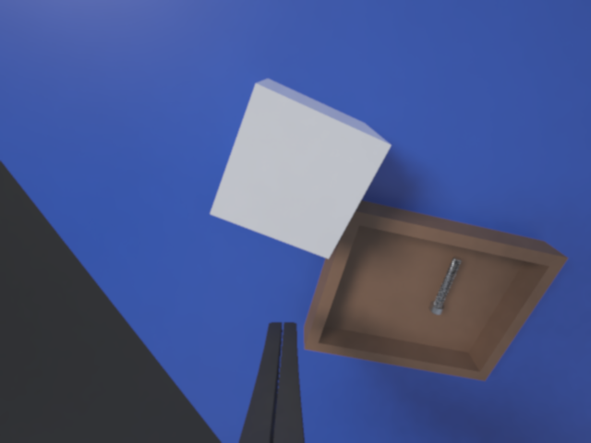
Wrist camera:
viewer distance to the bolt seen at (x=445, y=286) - 18.8 centimetres
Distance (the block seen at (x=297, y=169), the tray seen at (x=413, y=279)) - 11.4 centimetres
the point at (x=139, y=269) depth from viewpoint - 19.4 centimetres
